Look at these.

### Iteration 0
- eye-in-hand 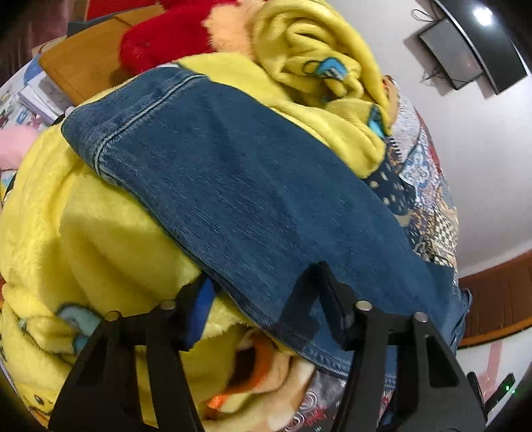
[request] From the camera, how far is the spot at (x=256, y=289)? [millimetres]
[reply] 90 millimeters
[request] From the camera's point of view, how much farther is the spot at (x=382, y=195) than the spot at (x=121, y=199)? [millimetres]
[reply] 106 millimeters
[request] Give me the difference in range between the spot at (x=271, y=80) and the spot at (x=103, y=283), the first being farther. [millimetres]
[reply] 100 millimeters

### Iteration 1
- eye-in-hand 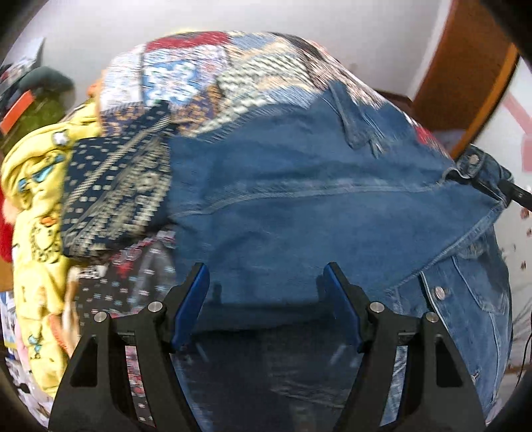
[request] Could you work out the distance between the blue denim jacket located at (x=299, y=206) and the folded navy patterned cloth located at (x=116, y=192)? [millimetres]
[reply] 212 millimeters
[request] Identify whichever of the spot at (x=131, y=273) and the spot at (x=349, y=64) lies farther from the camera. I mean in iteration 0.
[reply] The spot at (x=349, y=64)

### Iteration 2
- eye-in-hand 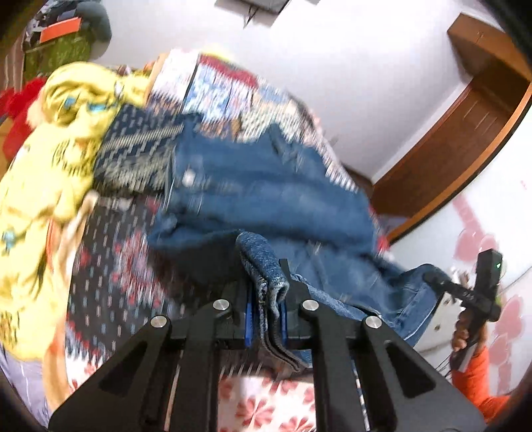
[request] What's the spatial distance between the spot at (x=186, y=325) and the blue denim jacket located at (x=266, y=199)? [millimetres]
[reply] 265 millimeters
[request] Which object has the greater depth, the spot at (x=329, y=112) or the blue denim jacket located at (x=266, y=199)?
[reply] The spot at (x=329, y=112)
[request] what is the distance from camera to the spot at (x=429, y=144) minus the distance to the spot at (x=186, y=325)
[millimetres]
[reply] 1450 millimeters
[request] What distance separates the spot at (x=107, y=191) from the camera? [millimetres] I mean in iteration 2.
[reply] 245 millimeters
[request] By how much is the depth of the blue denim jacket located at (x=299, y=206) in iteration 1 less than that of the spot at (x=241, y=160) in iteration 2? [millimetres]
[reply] 171 millimeters

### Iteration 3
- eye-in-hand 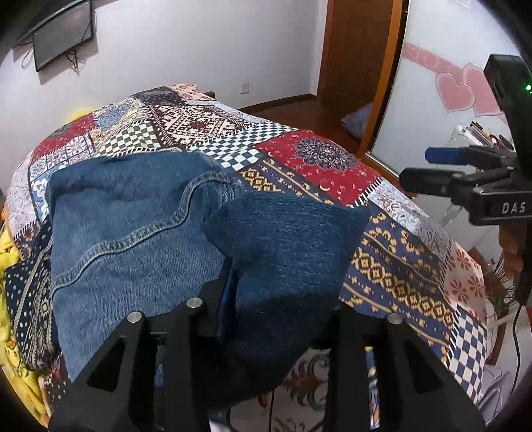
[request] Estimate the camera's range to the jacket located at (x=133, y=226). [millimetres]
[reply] 131 millimeters
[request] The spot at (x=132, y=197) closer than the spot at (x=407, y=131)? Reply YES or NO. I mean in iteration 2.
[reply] YES
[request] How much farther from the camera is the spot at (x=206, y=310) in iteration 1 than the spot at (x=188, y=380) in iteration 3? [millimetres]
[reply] 92 millimeters
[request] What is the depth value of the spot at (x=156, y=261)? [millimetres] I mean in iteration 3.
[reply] 116 millimeters
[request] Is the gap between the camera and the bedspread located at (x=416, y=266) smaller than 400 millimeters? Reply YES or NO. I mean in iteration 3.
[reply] YES
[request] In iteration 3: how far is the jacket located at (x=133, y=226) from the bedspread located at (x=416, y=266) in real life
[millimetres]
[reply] 283 millimeters
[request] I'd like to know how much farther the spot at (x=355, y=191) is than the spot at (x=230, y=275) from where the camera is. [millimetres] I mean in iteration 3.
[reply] 171 millimeters
